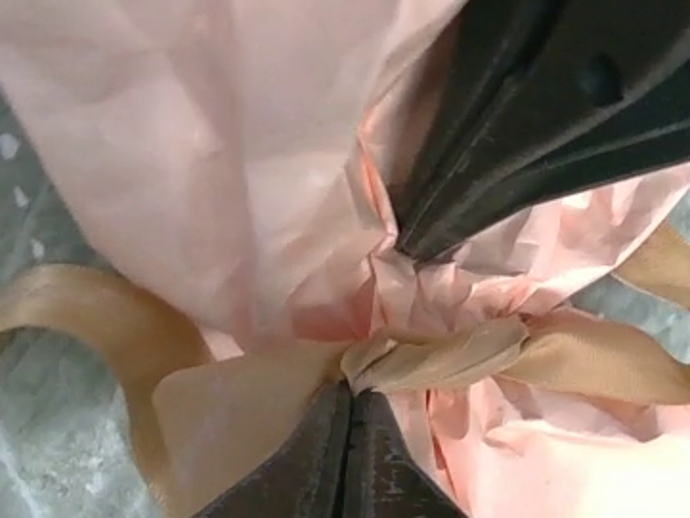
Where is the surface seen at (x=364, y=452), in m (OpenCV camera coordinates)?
(0.003, 0.025, 0.107)

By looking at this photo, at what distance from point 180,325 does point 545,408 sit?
8.2cm

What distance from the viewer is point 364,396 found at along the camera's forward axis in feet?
0.45

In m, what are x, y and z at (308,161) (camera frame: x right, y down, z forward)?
(-0.005, -0.015, 0.131)

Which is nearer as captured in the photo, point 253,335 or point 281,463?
point 281,463

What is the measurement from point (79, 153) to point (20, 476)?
7.0 centimetres

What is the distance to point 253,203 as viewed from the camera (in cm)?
13.8

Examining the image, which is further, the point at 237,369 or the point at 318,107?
the point at 237,369

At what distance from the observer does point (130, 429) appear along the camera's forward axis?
0.546ft

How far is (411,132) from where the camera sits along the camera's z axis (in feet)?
0.53

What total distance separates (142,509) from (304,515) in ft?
0.37

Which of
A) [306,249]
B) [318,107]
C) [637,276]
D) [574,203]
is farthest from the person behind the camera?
[637,276]

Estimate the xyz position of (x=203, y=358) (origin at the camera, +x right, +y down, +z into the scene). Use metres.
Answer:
(-0.028, 0.020, 0.168)

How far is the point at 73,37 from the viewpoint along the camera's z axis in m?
0.14

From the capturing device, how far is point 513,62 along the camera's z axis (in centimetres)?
13.8

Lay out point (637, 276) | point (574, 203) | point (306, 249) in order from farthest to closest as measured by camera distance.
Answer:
1. point (637, 276)
2. point (574, 203)
3. point (306, 249)

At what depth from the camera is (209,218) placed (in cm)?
15.2

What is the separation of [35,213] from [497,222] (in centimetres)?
9.5

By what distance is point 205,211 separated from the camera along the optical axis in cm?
15.1

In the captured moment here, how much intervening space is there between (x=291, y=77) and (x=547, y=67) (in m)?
0.04

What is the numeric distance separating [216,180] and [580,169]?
0.07 metres

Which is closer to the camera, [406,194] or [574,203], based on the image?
[406,194]

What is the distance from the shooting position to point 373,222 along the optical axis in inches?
6.35
